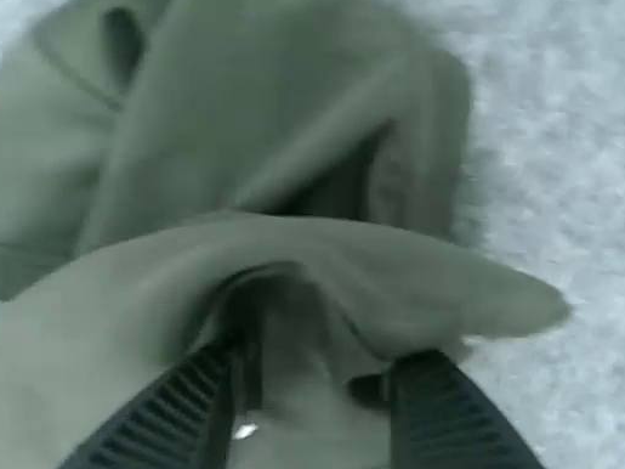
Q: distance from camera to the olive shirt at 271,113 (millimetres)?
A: 150 mm.
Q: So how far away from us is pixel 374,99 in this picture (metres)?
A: 0.147 m.
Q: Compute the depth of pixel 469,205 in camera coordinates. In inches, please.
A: 6.7 in.
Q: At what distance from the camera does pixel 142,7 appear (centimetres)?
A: 14.2 cm.
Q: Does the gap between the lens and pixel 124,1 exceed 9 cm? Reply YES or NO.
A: YES.
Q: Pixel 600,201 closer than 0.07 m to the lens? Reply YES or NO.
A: NO.
